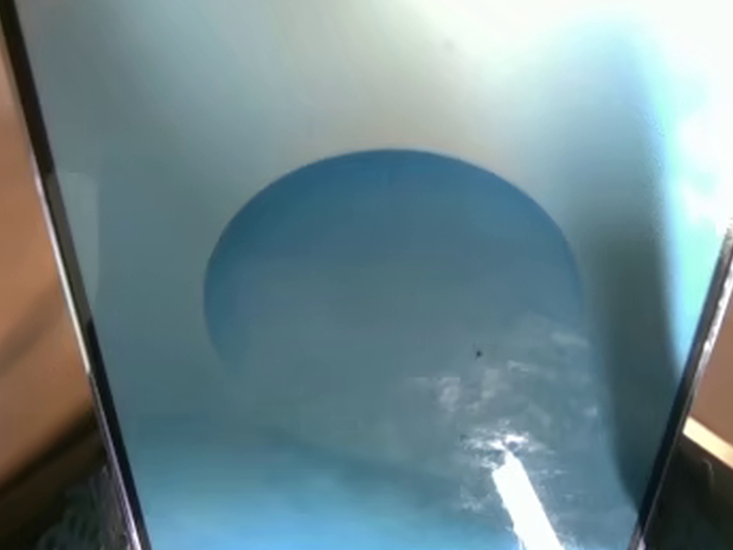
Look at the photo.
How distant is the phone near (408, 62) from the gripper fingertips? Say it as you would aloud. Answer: six centimetres
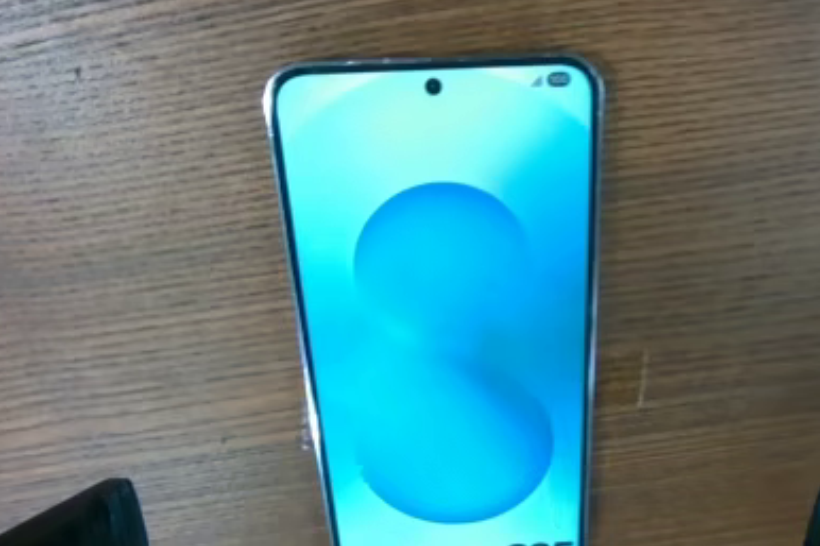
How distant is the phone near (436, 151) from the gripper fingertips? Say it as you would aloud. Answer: eight centimetres
